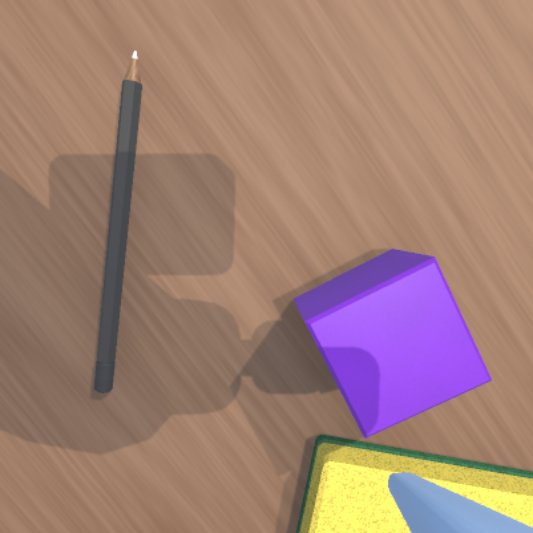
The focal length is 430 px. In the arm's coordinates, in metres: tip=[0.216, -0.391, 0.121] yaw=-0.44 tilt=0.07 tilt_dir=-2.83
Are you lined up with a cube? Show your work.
Cube: pixel (392, 338)
Spot straight below the gripper: (225, 351)
Gap right in the image: about 0.056 m
Gap up in the image: about 0.017 m
Image right, in the arm's axes = (cos(yaw), sin(yaw)) = (cos(-0.44), sin(-0.44)) = (0.905, -0.426)
Image up, in the arm's axes = (-sin(yaw), cos(yaw)) = (0.426, 0.905)
Move = gap right * image right + gap up * image up = 0.056 * (0.905, -0.426) + 0.017 * (0.426, 0.905) = (0.058, -0.008) m
New position = tip + move = (0.216, -0.391) + (0.058, -0.008) = (0.274, -0.399) m
Distance to move = sqrt(0.058^2 + (-0.008)^2) = 0.059 m
Lined up (within 0.02 m)? 0.059 >= 0.02, so no
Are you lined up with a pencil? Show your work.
Pencil: pixel (118, 226)
Spot straight below the gripper: (225, 351)
Gap right in the image: about -0.041 m
Gap up in the image: about 0.054 m
Image right, in the arm's axes = (cos(yaw), sin(yaw)) = (cos(-0.44), sin(-0.44)) = (0.905, -0.426)
Image up, in the arm's axes = (-sin(yaw), cos(yaw)) = (0.426, 0.905)
Move = gap right * image right + gap up * image up = -0.041 * (0.905, -0.426) + 0.054 * (0.426, 0.905) = (-0.014, 0.066) m
New position = tip + move = (0.216, -0.391) + (-0.014, 0.066) = (0.202, -0.325) m
Distance to move = sqrt((-0.014)^2 + 0.066^2) = 0.067 m
Lined up (within 0.02 m)? 0.067 >= 0.02, so no
